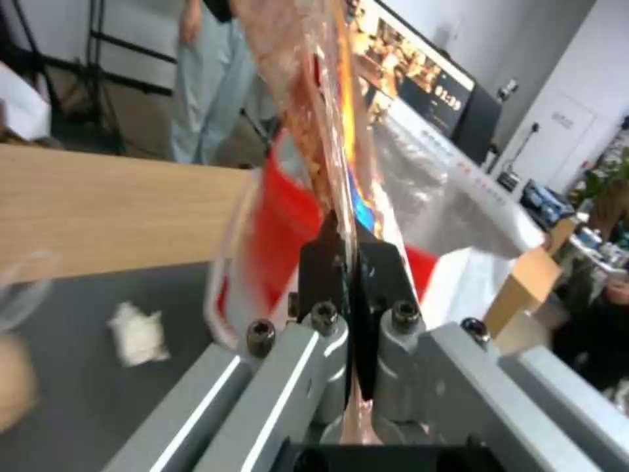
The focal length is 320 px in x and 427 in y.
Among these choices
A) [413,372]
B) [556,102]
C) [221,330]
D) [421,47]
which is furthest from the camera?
[556,102]

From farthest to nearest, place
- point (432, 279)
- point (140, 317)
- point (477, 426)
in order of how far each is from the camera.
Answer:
point (140, 317) > point (432, 279) > point (477, 426)

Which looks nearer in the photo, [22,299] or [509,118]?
[22,299]

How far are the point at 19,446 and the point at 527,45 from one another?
20.248 ft

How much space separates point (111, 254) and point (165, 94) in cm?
275.8

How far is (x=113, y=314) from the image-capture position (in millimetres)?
414

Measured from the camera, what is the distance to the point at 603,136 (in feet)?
14.242

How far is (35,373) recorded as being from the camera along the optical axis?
333mm

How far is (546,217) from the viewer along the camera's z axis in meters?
2.930

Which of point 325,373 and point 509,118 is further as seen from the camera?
point 509,118

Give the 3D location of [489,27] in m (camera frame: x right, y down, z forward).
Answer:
(2.425, -2.168, 4.392)

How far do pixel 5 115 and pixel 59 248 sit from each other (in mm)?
1311

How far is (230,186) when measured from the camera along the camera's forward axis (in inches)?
30.45

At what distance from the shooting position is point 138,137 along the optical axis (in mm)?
2298

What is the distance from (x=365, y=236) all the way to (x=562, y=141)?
592.3cm

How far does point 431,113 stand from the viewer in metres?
1.471

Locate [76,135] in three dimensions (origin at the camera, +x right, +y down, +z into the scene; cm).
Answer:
(-134.0, -42.1, 176.5)

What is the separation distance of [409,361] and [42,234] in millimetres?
544

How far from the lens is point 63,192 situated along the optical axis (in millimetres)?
510

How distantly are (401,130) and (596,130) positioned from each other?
215.98 inches

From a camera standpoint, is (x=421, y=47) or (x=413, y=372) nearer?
(x=413, y=372)

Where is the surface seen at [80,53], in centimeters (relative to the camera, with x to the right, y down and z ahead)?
(-172.2, -100.2, 231.3)

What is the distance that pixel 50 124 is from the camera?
1727mm
